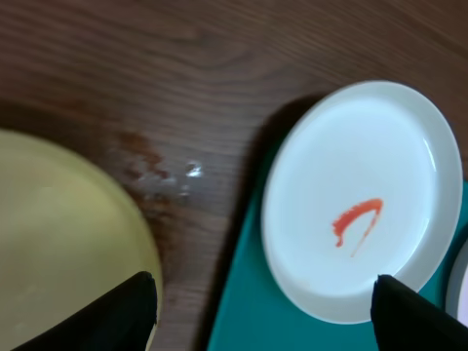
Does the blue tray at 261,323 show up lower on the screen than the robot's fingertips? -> Yes.
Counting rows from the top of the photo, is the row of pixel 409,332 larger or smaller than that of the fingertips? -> The row number is larger for pixel 409,332.
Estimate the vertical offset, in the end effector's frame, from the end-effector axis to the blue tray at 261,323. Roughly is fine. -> It's 14 cm down.
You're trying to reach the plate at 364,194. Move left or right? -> Looks like right.
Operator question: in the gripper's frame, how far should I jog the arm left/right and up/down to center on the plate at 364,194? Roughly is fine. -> It's 8 cm right and 6 cm down in the gripper's frame.
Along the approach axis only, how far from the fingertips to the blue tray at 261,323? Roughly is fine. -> About 10 cm.
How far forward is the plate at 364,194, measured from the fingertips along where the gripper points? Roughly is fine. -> The plate at 364,194 is 16 cm ahead.
